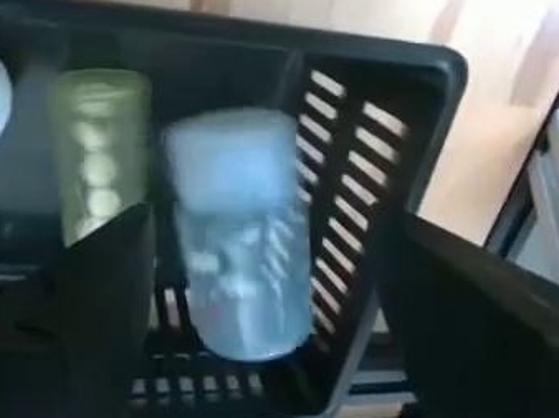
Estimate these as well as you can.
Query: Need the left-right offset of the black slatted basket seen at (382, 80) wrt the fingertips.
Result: Right 3.0 centimetres
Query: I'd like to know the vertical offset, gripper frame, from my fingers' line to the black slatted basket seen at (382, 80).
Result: Up 2.3 centimetres
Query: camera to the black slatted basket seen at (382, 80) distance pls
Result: 13.2 centimetres
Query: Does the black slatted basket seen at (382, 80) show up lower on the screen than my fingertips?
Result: No
